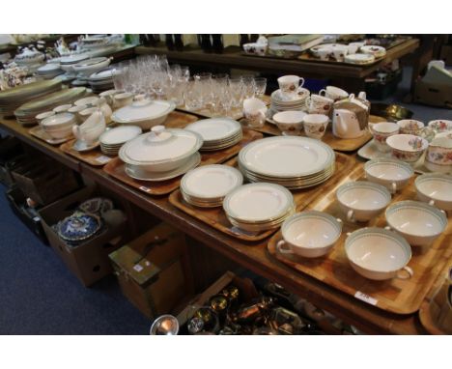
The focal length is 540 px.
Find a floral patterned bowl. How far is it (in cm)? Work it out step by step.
Position in the image: (407, 147)
Edge pixels: (386, 143), (426, 149)
Size in the image = √((426 - 386)² + (149 - 143)²) = 40 px
Physical size ≈ 10.5 cm
Depth = focal length · physical size / size in the image = 540 · 10.5 / 40 = 141.8 cm
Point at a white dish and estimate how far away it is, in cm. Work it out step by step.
Position in the image: (285, 156)
Edge pixels: (239, 156), (334, 156)
Size in the image = 334 - 239 = 95 px
Physical size ≈ 25.8 cm
Depth = focal length · physical size / size in the image = 540 · 25.8 / 95 = 146.7 cm
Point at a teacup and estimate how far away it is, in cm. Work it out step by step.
Position in the image: (379, 254)
Edge pixels: (345, 241), (412, 271)
Size in the image = √((412 - 345)² + (271 - 241)²) = 73 px
Physical size ≈ 15.9 cm
Depth = focal length · physical size / size in the image = 540 · 15.9 / 73 = 117.6 cm
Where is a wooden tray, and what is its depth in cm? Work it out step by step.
Position in the image: (239, 234)
Edge pixels: (183, 211), (353, 166)
Size in the image = √((353 - 183)² + (211 - 166)²) = 176 px
Physical size ≈ 43.8 cm
Depth = focal length · physical size / size in the image = 540 · 43.8 / 176 = 134.4 cm
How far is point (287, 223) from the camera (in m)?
1.245
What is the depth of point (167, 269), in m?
1.866
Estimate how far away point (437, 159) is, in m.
1.363
